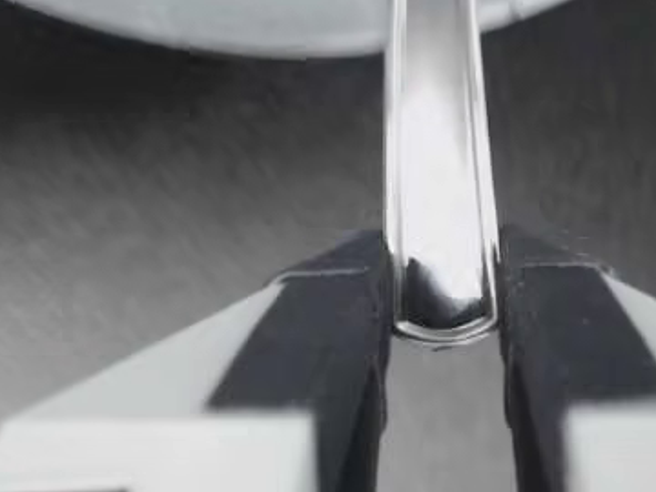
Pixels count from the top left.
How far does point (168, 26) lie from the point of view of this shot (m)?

0.213 m

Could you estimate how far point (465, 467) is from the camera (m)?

0.258 m

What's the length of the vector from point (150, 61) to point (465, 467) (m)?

0.111 m

